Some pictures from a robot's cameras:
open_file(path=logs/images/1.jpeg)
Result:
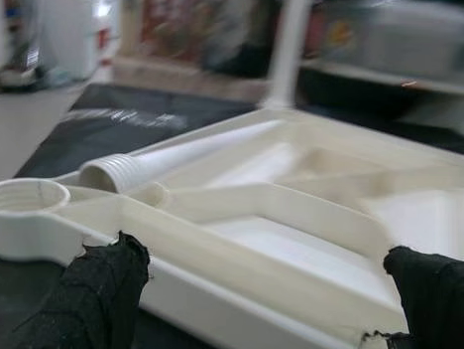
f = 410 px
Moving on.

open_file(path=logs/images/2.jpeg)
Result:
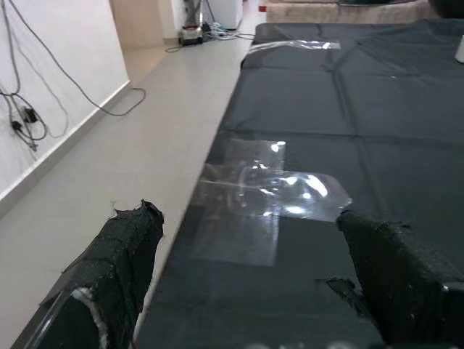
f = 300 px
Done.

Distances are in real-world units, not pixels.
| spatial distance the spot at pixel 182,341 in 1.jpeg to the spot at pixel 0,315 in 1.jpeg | 10 cm |
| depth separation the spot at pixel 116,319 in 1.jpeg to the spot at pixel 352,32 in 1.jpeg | 82 cm |
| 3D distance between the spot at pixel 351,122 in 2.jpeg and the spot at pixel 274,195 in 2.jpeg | 16 cm |
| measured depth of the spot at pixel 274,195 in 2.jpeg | 27 cm |
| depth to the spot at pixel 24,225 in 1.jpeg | 26 cm |
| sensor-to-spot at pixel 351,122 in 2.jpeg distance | 35 cm |
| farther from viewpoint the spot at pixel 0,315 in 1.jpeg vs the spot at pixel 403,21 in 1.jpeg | the spot at pixel 403,21 in 1.jpeg |
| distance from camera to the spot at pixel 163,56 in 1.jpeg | 114 cm |
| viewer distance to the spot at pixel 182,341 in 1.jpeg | 23 cm |
